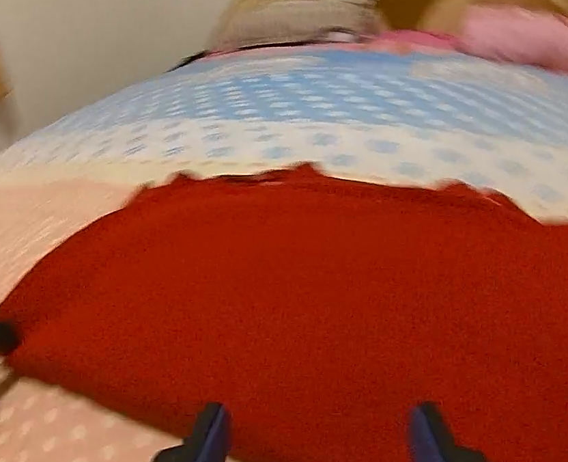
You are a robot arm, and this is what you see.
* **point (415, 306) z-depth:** 19.8 cm
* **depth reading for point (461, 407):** 14.5 cm
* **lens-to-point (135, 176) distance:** 47.1 cm
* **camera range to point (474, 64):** 95.8 cm
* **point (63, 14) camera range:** 165.1 cm
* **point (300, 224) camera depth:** 27.6 cm
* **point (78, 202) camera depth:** 44.2 cm
